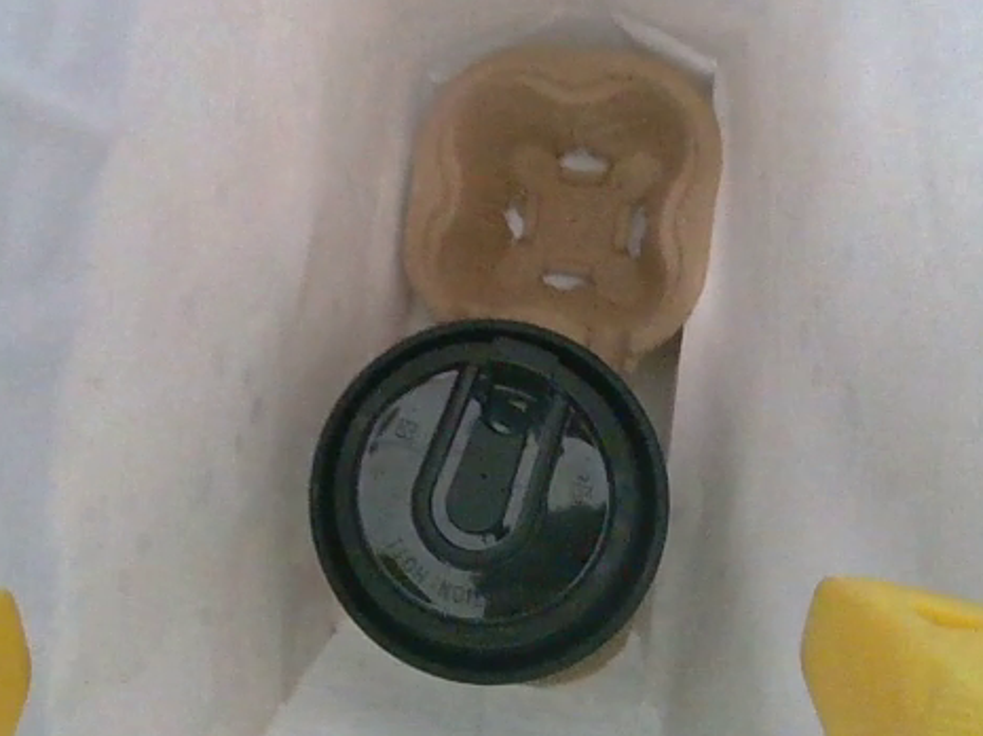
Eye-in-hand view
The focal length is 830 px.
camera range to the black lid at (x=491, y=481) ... 20 centimetres
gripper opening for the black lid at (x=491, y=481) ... 9 centimetres
